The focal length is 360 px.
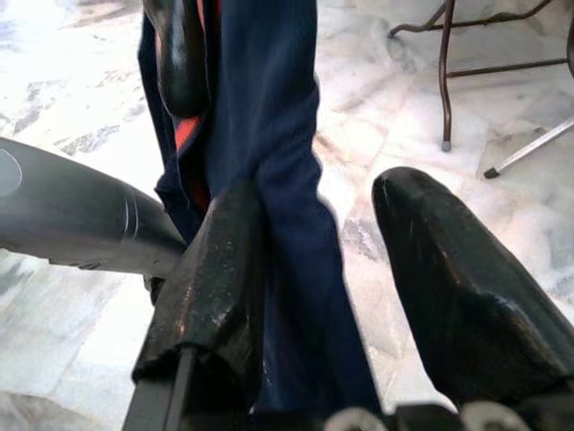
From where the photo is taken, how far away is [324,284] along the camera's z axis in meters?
0.08

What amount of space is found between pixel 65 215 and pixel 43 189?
24 millimetres

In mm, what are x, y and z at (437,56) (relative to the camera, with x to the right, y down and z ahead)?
(454, -478, 1097)

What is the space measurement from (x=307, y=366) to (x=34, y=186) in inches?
10.33

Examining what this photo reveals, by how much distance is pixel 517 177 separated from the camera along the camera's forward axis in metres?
0.93

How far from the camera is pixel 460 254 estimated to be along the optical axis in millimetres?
62

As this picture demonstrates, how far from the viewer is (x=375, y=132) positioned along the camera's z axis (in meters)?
0.98

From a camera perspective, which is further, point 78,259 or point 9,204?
point 78,259

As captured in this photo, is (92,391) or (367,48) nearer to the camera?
(92,391)

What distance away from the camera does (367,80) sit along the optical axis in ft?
3.47

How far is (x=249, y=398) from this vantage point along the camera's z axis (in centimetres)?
7.1

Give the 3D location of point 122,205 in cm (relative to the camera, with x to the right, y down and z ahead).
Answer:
(-15.0, -0.7, 32.5)

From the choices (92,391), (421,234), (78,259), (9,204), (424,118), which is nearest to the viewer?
(421,234)

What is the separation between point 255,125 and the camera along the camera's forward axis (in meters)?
0.09

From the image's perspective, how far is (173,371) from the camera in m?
0.07

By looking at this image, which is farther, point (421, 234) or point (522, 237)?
point (522, 237)

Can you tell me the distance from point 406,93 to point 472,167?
0.28 meters

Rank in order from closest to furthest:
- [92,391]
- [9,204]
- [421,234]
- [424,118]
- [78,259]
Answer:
[421,234]
[9,204]
[78,259]
[92,391]
[424,118]

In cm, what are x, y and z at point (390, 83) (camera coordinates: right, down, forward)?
(29.8, -37.5, 105.0)

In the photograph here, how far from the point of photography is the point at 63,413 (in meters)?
0.77

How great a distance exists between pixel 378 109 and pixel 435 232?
3.328 feet

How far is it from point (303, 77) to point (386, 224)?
40 millimetres

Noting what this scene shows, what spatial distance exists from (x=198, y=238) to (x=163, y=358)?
0.02 metres
